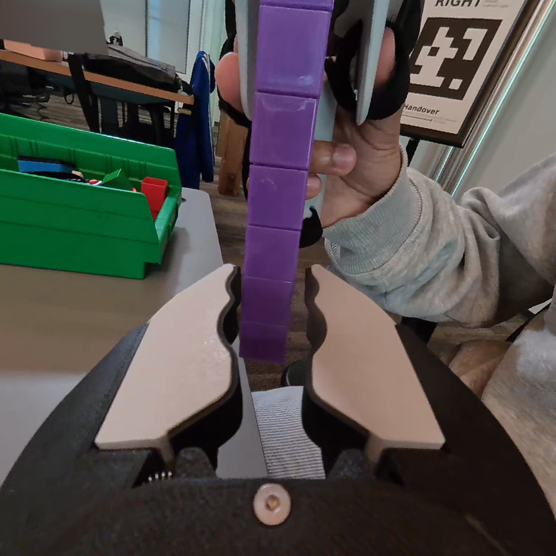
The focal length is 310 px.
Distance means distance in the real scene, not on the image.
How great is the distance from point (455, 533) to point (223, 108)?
0.169 metres

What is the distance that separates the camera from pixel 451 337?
1.669 meters

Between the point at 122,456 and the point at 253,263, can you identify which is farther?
the point at 253,263

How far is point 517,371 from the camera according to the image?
261 millimetres

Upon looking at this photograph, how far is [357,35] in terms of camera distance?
0.474ft

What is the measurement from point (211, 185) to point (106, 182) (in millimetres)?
2826

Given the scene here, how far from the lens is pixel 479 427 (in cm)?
6.4

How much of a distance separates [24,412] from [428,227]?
334mm

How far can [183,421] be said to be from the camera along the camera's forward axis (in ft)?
0.214

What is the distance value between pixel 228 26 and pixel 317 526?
7.99 inches

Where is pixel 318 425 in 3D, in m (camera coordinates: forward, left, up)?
(0.072, -0.009, -0.035)

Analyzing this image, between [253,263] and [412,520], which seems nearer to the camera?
[412,520]

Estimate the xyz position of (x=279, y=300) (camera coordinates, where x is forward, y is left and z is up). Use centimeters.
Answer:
(12.3, 0.0, -0.9)

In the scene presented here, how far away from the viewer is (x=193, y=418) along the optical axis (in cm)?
6.6

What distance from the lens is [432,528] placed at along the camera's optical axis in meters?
0.046

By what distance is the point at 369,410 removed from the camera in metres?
0.068

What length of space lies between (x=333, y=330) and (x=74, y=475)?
67 mm

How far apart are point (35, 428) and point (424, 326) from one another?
440 mm

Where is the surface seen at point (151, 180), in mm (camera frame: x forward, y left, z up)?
(460, 183, 140)

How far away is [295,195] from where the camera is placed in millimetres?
106
